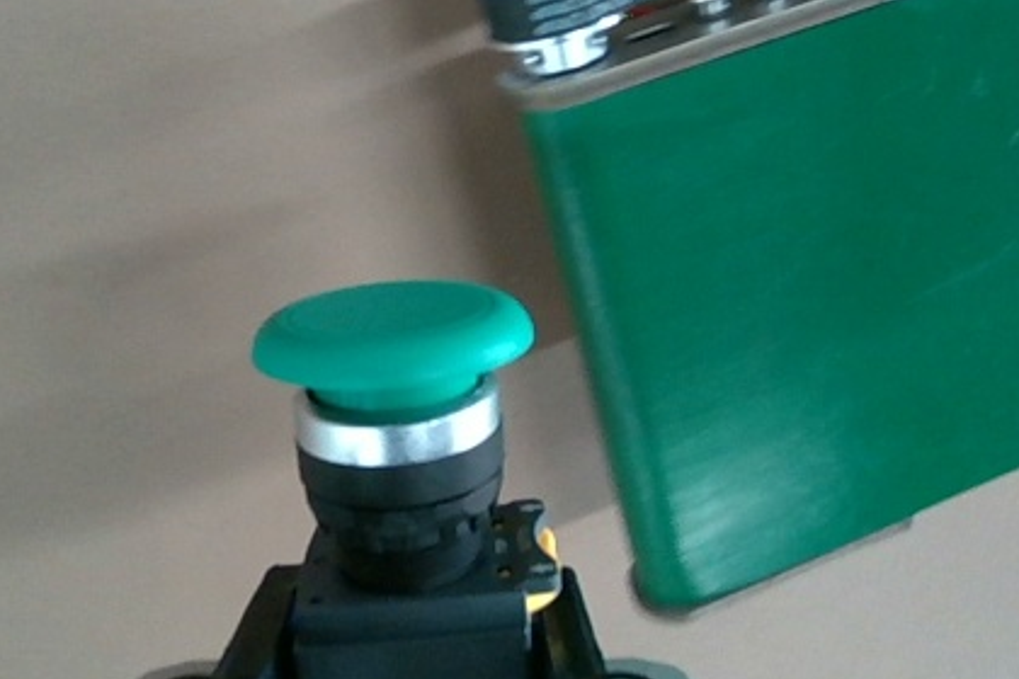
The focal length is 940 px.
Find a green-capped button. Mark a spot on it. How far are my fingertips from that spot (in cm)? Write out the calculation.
Where the fingertips would meet: pixel (424, 618), depth: about 16.4 cm
Green-capped button: pixel (403, 347), depth: about 12.3 cm
Ahead = object depth - fingertip depth = 12.3 - 16.4 = -4.1 cm
Right of the fingertips: about 0.0 cm
Down from the fingertips: about -5.1 cm
Total distance = sqrt(ahead^2 + right^2 + down^2) = sqrt((-4.1)^2 + 0.0^2 + (-5.1)^2) = 6.5 cm
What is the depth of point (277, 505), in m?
0.29
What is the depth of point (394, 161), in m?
0.26
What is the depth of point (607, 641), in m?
0.36
